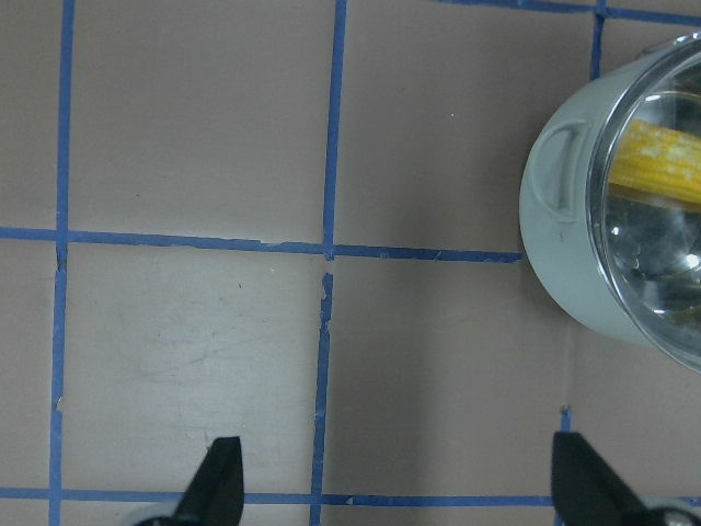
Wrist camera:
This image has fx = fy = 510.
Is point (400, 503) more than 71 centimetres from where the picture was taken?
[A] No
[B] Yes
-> [A]
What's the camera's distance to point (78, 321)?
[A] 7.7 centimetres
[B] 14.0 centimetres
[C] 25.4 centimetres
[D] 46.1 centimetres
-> [D]
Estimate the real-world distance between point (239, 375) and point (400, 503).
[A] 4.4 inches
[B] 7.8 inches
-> [B]
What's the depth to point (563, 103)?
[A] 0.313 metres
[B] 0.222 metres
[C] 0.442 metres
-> [C]
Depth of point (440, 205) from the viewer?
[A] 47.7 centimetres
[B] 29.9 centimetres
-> [A]
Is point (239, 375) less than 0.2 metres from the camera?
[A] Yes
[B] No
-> [B]
